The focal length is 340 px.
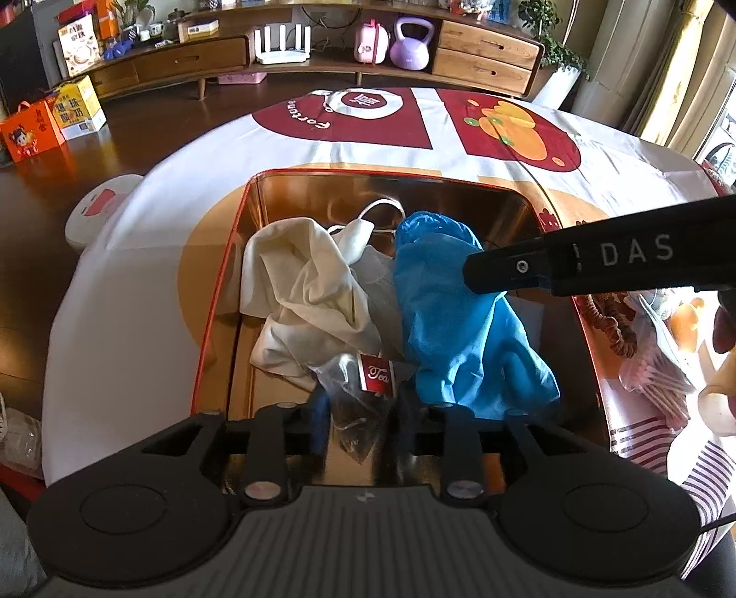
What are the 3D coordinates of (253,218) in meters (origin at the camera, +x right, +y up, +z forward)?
(-0.069, 0.055, 0.202)

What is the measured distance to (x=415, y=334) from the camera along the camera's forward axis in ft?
0.495

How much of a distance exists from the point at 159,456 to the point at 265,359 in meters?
0.114

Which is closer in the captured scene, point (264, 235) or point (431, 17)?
point (264, 235)

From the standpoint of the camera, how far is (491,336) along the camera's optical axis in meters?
0.151

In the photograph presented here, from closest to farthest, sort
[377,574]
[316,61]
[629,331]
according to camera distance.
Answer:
[377,574] < [629,331] < [316,61]

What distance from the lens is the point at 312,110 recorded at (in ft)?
1.203

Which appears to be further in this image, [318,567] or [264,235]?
[264,235]

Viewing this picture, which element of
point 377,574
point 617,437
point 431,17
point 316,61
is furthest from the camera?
point 316,61

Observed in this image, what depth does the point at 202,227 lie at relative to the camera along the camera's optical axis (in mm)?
251

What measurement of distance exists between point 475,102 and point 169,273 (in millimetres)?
476

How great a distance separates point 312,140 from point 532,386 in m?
0.310

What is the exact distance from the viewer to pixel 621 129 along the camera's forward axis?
132.0cm

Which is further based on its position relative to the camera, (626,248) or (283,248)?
(283,248)

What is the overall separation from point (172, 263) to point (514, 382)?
0.785 ft

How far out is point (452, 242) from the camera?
17.2 centimetres

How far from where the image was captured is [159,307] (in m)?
0.208

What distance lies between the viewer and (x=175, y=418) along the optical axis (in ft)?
0.558

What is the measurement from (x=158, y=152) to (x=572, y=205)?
4.723ft

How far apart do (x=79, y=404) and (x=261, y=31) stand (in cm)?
172.5

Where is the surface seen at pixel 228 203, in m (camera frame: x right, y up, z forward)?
(-0.115, 0.087, 0.267)

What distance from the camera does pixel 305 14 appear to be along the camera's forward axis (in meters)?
1.206

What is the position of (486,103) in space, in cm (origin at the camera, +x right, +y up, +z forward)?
(19.2, 32.0, 44.9)
